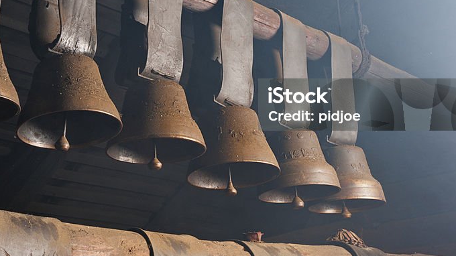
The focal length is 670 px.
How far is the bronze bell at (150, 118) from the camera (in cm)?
220.3
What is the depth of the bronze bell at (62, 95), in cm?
202.7
